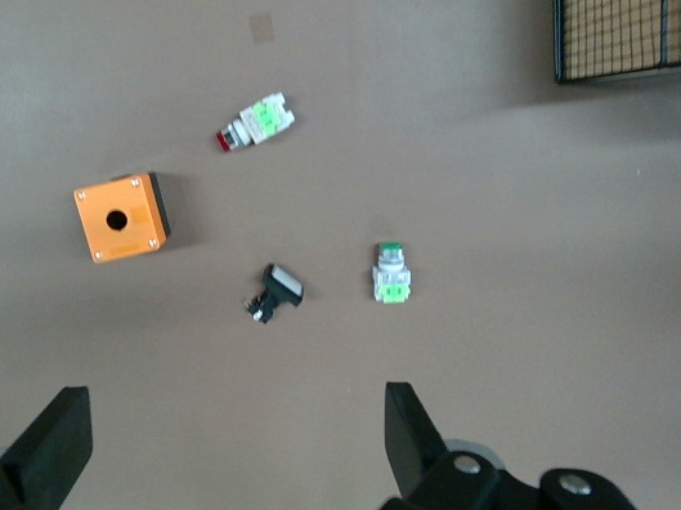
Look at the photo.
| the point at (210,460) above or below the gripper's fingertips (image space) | below |
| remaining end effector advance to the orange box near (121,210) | 34.3 cm |
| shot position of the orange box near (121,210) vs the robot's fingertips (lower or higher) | higher |
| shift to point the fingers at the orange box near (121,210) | left by 14.3 cm, up by 2.8 cm |
